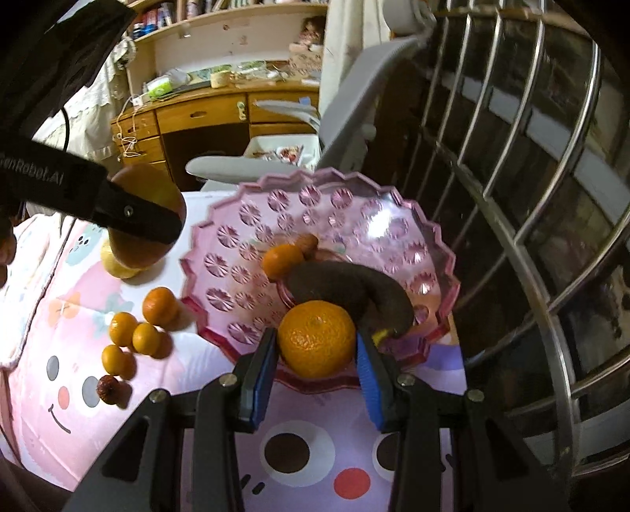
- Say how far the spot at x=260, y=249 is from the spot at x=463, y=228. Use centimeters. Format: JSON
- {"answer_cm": 39.4}
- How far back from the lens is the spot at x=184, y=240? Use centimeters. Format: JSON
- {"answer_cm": 31.9}
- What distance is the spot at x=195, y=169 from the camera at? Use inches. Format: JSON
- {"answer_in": 15.9}
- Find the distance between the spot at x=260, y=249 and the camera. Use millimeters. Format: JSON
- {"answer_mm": 290}
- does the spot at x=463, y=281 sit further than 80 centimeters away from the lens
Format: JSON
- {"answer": false}
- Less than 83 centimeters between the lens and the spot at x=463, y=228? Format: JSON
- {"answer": true}
